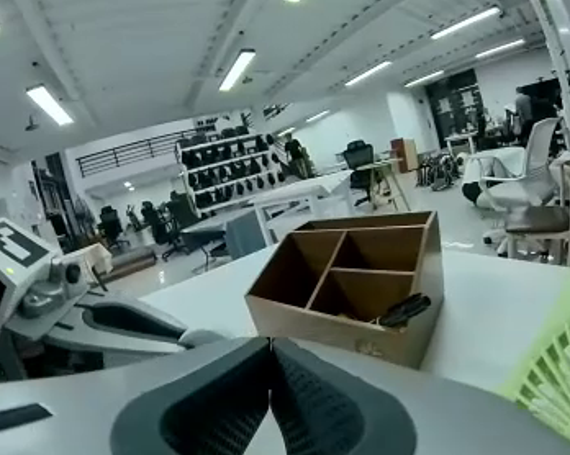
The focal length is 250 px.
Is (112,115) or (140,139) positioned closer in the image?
(112,115)

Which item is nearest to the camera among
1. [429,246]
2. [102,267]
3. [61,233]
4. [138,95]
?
[429,246]

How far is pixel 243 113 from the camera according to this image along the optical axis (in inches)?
179.46

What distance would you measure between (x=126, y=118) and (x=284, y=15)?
318.8 centimetres

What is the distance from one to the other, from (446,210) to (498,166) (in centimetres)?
98.7

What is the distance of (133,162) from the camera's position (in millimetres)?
4075

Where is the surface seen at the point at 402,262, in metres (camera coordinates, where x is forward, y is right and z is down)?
(0.263, 0.130, 0.040)

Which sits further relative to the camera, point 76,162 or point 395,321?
point 76,162

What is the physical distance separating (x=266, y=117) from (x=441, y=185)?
10.779 ft

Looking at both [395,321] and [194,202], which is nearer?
[395,321]

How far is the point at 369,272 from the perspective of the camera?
0.236m

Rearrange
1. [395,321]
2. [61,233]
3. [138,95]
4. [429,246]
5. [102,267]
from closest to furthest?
[395,321]
[429,246]
[102,267]
[138,95]
[61,233]

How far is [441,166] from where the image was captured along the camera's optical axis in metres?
3.585

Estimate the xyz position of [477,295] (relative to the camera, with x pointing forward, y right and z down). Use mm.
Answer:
(265, 240, 86)

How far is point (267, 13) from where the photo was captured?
2.371 m

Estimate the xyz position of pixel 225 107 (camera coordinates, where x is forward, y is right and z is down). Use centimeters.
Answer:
(434.4, -112.7, -229.5)

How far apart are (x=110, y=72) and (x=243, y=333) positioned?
3.733 meters

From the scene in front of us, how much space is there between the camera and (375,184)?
333.3 cm

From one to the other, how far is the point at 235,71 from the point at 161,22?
49.16 inches

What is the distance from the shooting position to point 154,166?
165.67 inches

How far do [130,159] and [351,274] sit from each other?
16.338ft

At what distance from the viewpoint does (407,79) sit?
172.48 inches

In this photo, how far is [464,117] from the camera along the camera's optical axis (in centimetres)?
426.0
